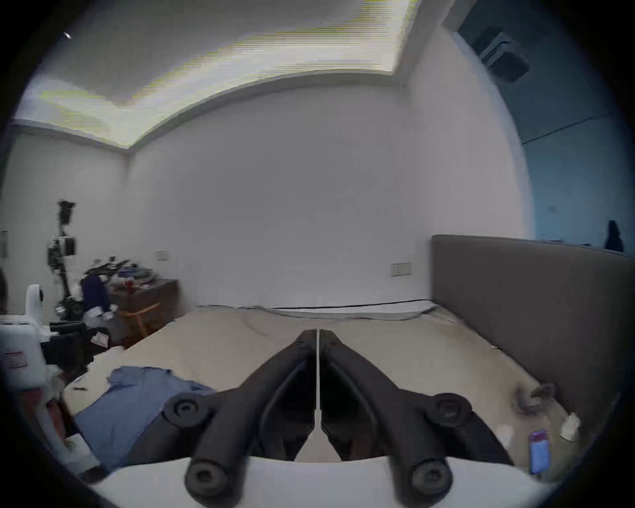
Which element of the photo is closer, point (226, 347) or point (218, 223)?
point (226, 347)

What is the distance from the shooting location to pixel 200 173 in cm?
134.8

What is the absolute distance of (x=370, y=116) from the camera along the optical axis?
1.169m

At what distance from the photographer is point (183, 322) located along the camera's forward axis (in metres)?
1.113

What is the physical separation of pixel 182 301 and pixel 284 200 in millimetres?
1410

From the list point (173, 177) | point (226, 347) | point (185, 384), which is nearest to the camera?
point (185, 384)

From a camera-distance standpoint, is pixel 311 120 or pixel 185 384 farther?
pixel 311 120

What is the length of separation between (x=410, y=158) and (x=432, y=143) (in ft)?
0.856

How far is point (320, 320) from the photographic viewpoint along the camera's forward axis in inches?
46.28

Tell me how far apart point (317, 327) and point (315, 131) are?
1377mm

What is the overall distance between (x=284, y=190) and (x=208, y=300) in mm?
1164

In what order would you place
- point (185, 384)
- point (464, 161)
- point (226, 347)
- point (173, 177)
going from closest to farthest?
point (185, 384), point (226, 347), point (464, 161), point (173, 177)

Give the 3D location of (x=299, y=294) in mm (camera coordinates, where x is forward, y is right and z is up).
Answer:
(1395, -135, -301)

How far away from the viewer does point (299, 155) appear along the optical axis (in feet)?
4.168

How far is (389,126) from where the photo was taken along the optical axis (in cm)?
116.4

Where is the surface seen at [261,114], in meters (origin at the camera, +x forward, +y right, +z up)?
(1.245, -0.469, 1.165)

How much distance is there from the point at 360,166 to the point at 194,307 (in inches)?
74.09

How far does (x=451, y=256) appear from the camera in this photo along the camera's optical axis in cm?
98.1

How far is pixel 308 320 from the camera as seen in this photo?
1178 millimetres

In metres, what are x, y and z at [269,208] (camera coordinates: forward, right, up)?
(1.339, -0.353, 0.338)

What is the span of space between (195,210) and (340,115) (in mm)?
1435

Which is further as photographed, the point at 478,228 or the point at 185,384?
the point at 478,228

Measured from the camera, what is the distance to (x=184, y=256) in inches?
57.39
